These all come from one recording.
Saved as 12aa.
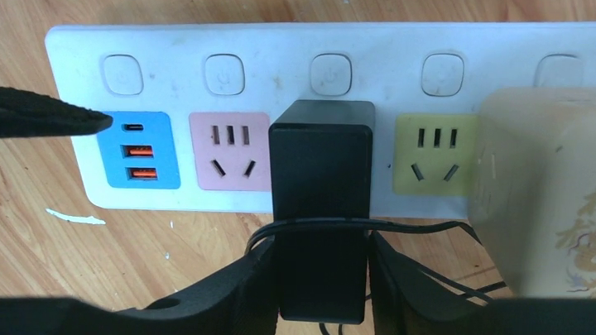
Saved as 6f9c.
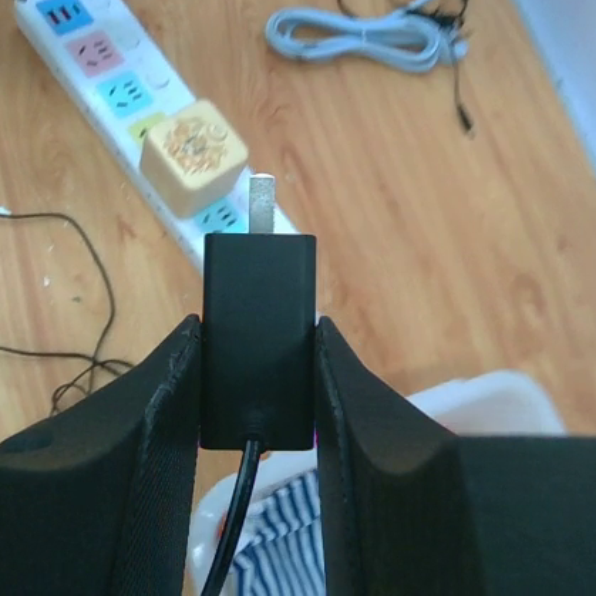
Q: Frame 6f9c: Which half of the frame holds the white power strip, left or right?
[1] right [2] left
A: 2
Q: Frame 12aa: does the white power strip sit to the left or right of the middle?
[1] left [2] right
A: 1
